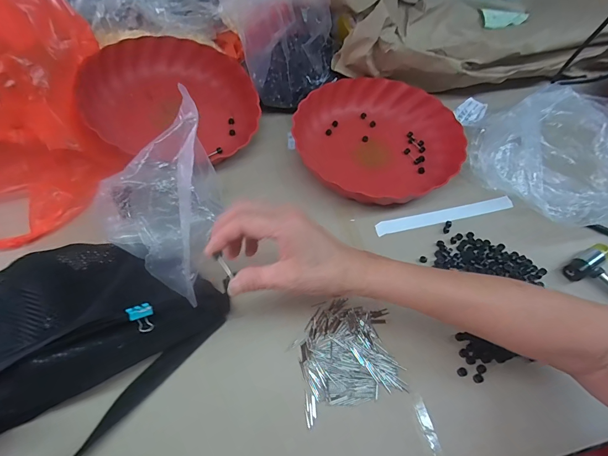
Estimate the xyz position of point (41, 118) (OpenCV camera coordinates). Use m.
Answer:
(-0.305, -0.126, 0.399)

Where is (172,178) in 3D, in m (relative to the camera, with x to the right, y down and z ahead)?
(-0.124, -0.047, 0.324)

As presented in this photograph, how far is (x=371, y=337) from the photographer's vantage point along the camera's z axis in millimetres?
377

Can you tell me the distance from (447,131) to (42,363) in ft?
1.815

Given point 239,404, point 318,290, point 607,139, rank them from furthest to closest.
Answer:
point 607,139 → point 239,404 → point 318,290

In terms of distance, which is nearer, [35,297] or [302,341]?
[35,297]

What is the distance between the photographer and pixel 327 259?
11.43 inches

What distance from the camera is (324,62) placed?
1.777 feet

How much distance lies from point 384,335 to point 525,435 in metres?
0.160

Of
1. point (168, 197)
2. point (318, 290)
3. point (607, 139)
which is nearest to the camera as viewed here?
point (318, 290)

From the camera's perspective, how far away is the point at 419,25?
0.533 m

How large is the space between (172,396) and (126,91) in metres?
0.452

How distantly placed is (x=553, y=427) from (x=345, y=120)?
1.564 feet

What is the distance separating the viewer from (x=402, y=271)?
0.309 m

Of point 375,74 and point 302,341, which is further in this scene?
point 375,74

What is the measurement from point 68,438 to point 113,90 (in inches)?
18.11

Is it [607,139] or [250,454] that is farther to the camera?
[607,139]

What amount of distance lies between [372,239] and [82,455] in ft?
1.247

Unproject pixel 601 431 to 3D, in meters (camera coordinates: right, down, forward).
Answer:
(0.289, 0.198, 0.328)

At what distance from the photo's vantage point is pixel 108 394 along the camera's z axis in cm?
33.2

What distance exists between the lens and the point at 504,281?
0.309 meters

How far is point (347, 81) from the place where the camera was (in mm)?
560

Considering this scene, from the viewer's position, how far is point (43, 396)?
0.292 m
